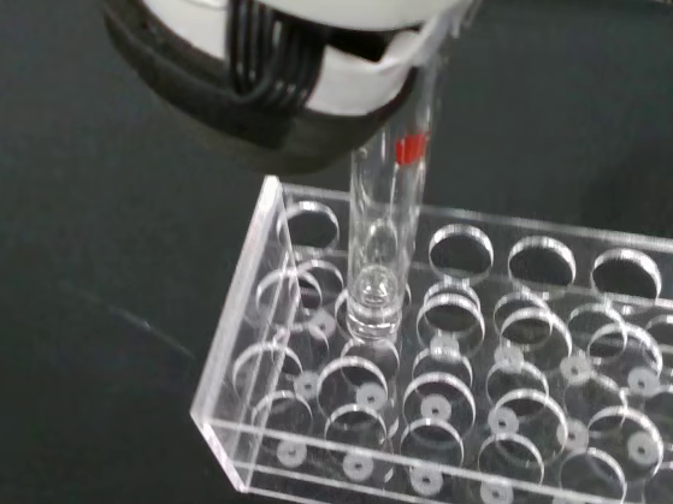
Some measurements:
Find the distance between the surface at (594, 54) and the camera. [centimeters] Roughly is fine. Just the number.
35

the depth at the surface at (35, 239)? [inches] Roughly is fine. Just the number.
12

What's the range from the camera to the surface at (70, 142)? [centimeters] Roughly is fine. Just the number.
34

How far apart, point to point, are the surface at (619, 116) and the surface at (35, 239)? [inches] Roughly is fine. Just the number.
10

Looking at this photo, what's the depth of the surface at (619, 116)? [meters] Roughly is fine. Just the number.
0.33

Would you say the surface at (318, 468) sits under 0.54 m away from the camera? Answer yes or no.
Yes.

